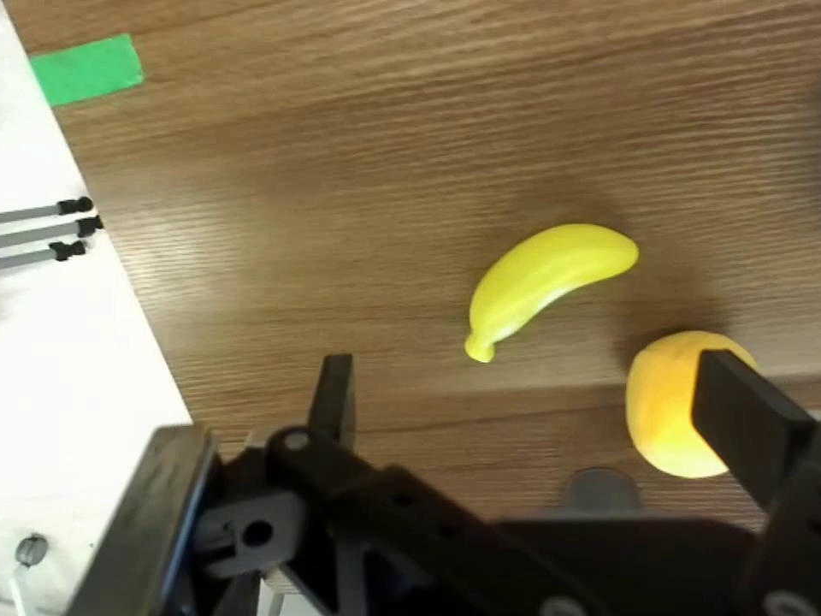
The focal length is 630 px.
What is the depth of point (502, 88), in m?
0.291
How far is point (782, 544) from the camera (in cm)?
8.0
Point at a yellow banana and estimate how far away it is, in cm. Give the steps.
Pixel: (572, 255)
Edges: (470, 324), (611, 231)
Apparent size = sqrt((611 - 470)**2 + (324 - 231)**2) = 169 px
Real size ~ 8.1 cm
Distance = focal length * real size / apparent size = 630 * 8.1 / 169 = 30.2 cm
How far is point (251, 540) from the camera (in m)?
0.114
